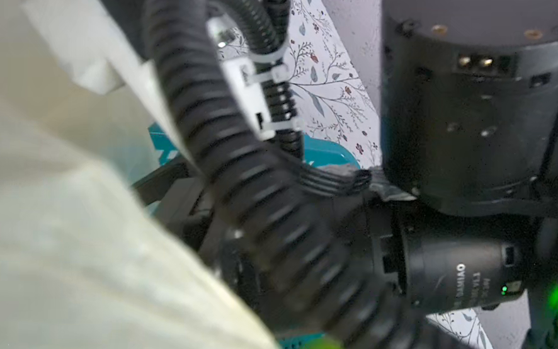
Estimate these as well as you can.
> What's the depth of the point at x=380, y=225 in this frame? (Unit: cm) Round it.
14
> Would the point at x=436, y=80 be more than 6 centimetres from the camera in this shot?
yes
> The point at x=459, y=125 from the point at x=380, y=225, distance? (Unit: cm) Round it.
5
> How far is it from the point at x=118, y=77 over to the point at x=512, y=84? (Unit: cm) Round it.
9
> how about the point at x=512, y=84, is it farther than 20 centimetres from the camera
no
